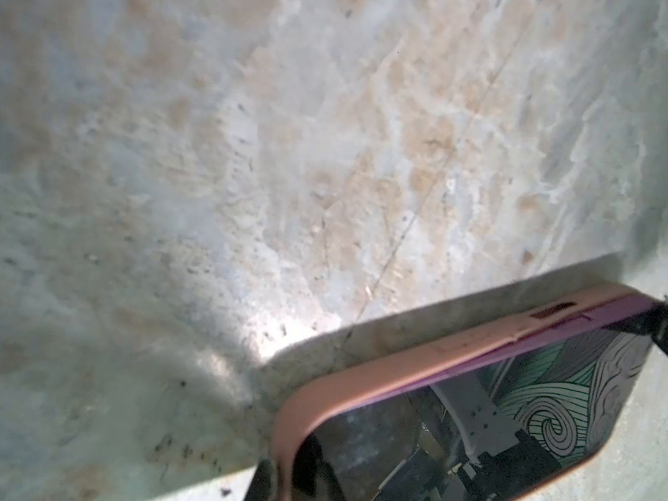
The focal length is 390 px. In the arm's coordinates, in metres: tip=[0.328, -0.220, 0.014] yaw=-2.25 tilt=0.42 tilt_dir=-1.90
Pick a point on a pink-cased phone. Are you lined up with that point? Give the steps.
Pink-cased phone: at (585, 311)
Going straight down, the gripper lands at: (287, 482)
Gap right in the picture: about 0.106 m
Gap up in the picture: about 0.023 m
Picture right, in the arm's axes = (cos(yaw), sin(yaw)) = (cos(-2.25), sin(-2.25)) = (-0.628, -0.778)
Picture up, in the arm's axes = (-sin(yaw), cos(yaw)) = (0.778, -0.628)
Move = gap right * picture right + gap up * picture up = 0.106 * (-0.628, -0.778) + 0.023 * (0.778, -0.628) = (-0.049, -0.097) m
New position = tip + move = (0.328, -0.220) + (-0.049, -0.097) = (0.279, -0.317) m
Length of the move = sqrt((-0.049)^2 + (-0.097)^2) = 0.109 m
Lined up (within 0.02 m)? 0.109 >= 0.02, so no
